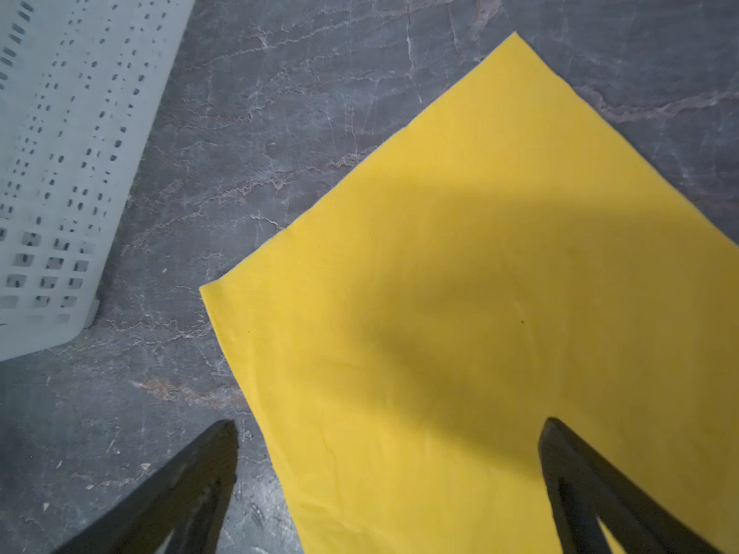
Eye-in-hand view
> In terms of distance to the camera, which is greater: pixel column 130, row 511 or pixel column 264, row 219?
pixel column 264, row 219
> Pixel column 510, row 437 nearer to the lens than pixel column 251, row 429?
Yes
> Is pixel column 652, row 466 in front of pixel column 246, row 524, as seen from the camera?
Yes
> Tell me the distance from the camera to pixel column 239, row 117. Give it in centimetres. Leave out the unit.
19.7
> If you stretched a string from pixel column 264, row 219 straight to pixel column 246, row 524, how long would it be in centimetres? Leave out the unit.
14.3
> What's the as-the-crow-flies distance from pixel column 130, row 511 to pixel column 510, row 437 in centimetres? Leave out the unit.
11.5
